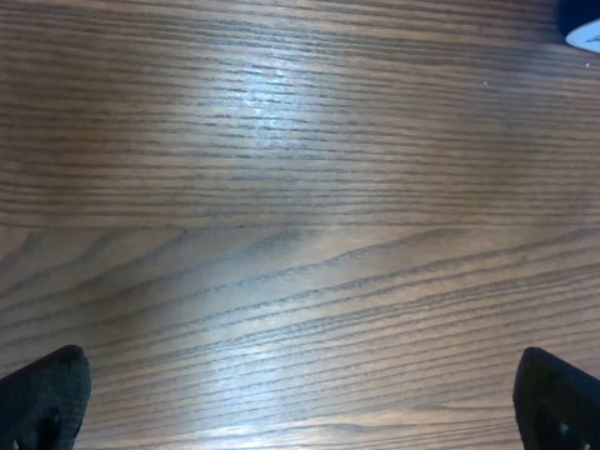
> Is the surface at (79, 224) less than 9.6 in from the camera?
yes
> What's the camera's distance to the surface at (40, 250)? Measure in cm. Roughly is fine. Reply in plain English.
The range from the camera to the surface at (40, 250) is 18 cm.
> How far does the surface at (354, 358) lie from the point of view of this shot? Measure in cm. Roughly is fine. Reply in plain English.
The surface at (354, 358) is at a depth of 24 cm.
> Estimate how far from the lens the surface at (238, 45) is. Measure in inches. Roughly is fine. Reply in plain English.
The surface at (238, 45) is at a depth of 7 in.
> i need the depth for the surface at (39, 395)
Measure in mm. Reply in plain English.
The surface at (39, 395) appears at a camera distance of 75 mm.
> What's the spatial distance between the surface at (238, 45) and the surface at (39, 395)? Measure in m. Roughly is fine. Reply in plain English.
The surface at (39, 395) lies at a distance from the surface at (238, 45) of about 0.15 m.
